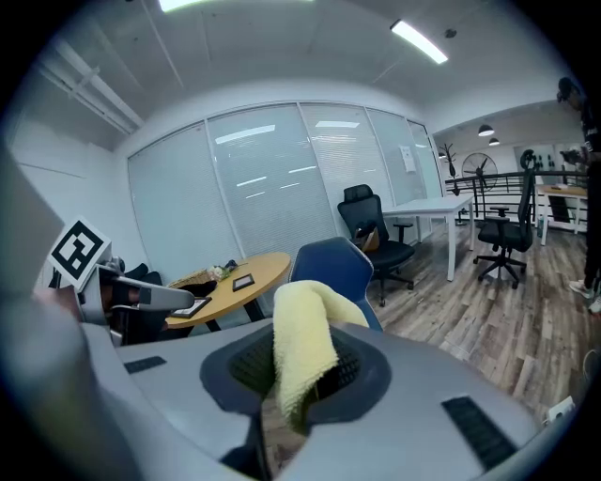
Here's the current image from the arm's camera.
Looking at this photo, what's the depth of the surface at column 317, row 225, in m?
1.54
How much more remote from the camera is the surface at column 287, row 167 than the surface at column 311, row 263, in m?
0.61
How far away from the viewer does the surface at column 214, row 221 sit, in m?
1.25
